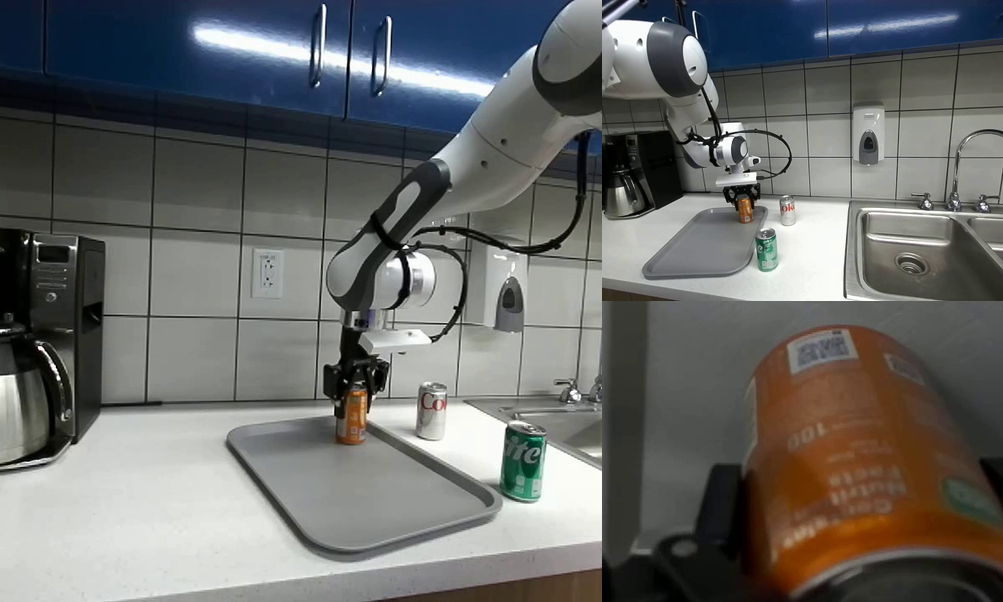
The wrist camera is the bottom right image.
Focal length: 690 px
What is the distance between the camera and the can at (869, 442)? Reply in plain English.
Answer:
The camera is 14.3 centimetres from the can at (869, 442).
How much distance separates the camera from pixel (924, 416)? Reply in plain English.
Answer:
Depth: 15.7 centimetres.
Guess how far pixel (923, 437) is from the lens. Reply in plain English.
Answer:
Estimated at 14.8 centimetres.
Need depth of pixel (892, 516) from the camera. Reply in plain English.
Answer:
12.5 centimetres.
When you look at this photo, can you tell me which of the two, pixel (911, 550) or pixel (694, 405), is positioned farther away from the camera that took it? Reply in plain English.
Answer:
Probably pixel (694, 405).
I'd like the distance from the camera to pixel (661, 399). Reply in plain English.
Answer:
Estimated at 20.6 centimetres.
